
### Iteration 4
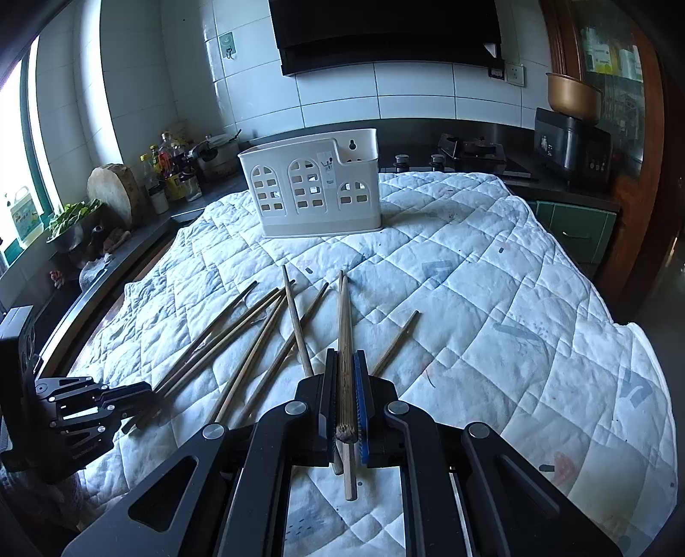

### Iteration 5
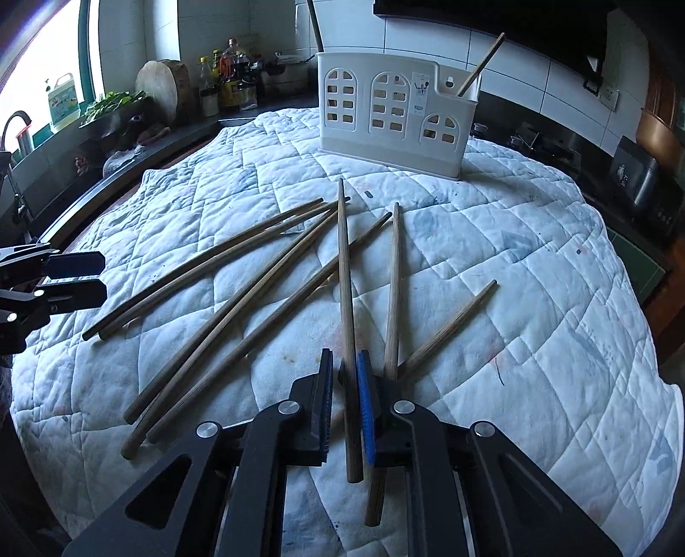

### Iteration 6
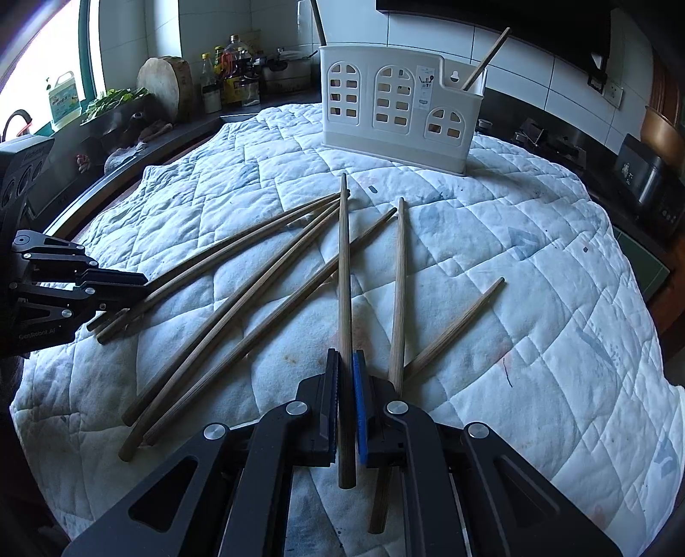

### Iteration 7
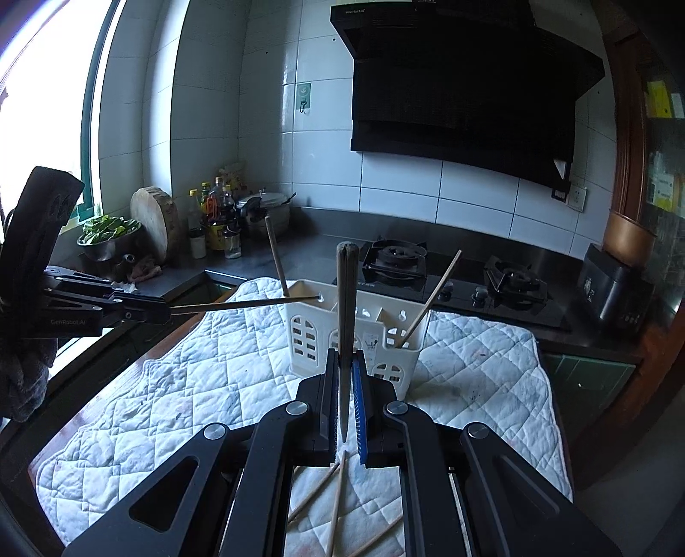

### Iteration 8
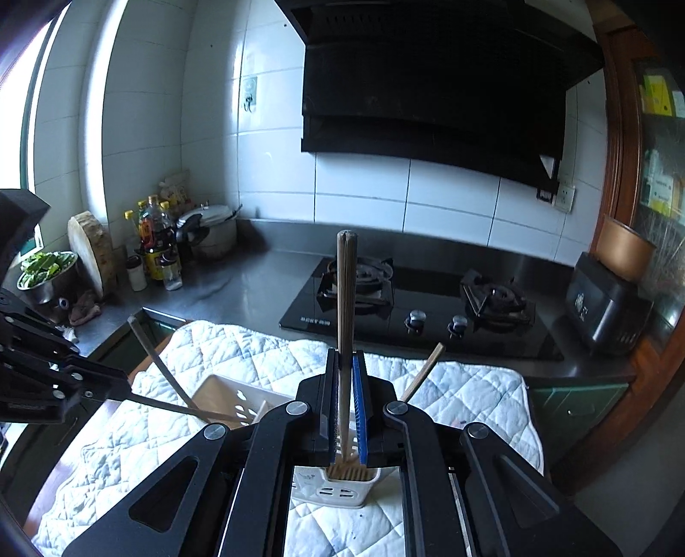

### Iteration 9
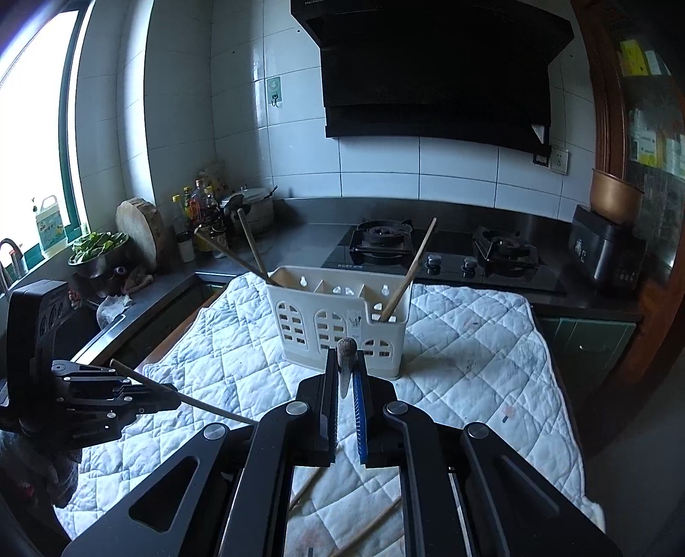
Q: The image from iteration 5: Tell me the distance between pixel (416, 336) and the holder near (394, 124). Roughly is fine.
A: approx. 246 mm
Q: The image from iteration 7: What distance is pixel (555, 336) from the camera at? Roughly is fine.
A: approx. 542 mm
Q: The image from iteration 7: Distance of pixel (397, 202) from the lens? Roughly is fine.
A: approx. 1037 mm
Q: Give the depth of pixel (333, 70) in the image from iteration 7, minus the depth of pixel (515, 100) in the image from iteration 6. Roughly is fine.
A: 210 mm
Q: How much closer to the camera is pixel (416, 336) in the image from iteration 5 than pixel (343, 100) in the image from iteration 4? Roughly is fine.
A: 748 mm
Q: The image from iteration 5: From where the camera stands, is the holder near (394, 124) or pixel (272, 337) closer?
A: pixel (272, 337)
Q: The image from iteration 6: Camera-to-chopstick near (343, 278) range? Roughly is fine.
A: approx. 155 mm
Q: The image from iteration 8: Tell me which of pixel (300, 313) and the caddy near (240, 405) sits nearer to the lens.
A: the caddy near (240, 405)
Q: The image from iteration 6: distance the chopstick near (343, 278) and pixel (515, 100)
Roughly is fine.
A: approx. 1079 mm
